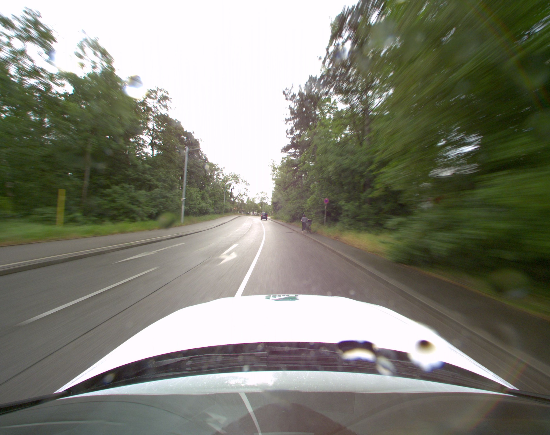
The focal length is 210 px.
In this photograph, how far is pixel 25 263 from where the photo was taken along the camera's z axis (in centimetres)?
571

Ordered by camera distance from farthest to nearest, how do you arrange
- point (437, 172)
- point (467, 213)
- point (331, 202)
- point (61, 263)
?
point (331, 202) → point (61, 263) → point (437, 172) → point (467, 213)

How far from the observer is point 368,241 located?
8784 mm

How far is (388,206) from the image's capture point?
45.4 feet

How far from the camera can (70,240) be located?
9.46 meters

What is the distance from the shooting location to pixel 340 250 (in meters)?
8.41

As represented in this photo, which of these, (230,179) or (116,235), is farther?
(230,179)

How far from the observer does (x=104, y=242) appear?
9.73 m

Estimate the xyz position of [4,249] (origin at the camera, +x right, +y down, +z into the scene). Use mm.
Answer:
(-9342, 1128, 7016)

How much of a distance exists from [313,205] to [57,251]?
15.1 m

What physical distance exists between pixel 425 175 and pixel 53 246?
13235 mm

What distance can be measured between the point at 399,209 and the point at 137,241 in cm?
1676

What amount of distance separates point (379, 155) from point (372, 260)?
3131 mm

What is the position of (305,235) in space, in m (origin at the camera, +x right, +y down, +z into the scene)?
(2.07, 1.45, 16.04)

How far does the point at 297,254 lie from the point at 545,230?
21.6 ft

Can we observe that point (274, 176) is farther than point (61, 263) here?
Yes

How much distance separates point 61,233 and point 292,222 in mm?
25754

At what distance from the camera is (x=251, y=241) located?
500 inches

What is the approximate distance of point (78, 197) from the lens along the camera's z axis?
1532 cm

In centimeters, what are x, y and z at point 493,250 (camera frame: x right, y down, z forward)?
(364, 57, 349)

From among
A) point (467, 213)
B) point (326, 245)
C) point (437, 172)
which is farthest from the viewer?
point (326, 245)

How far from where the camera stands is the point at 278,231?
1969 centimetres

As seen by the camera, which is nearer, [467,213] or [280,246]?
[467,213]
